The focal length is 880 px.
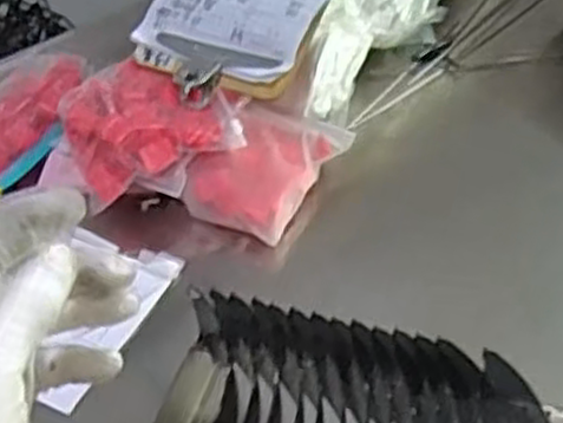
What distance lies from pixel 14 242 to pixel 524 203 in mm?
488

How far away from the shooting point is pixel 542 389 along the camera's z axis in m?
0.597

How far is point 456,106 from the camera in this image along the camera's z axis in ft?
2.660

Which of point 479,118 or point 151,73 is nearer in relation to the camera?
point 151,73

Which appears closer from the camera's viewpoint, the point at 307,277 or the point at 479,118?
the point at 307,277

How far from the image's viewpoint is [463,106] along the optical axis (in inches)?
31.87

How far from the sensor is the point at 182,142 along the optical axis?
2.288ft

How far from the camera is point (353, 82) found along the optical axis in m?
0.791

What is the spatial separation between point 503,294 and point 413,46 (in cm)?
29.3

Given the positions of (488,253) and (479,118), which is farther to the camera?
(479,118)

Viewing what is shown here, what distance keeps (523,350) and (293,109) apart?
279 millimetres

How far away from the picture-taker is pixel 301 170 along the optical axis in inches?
27.70

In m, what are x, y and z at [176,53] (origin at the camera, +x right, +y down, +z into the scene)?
(-0.086, -0.131, 0.725)

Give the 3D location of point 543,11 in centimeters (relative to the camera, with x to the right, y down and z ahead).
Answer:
(26.9, -20.6, 89.1)

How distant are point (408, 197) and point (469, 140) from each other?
8.6cm

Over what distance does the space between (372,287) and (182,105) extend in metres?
0.212

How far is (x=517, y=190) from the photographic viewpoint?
74.1 cm

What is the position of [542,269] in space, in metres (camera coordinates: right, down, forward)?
(0.202, 0.045, 0.678)

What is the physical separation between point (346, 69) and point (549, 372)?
1.045 feet

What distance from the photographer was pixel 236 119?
27.93 inches

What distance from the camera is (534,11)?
0.890 m
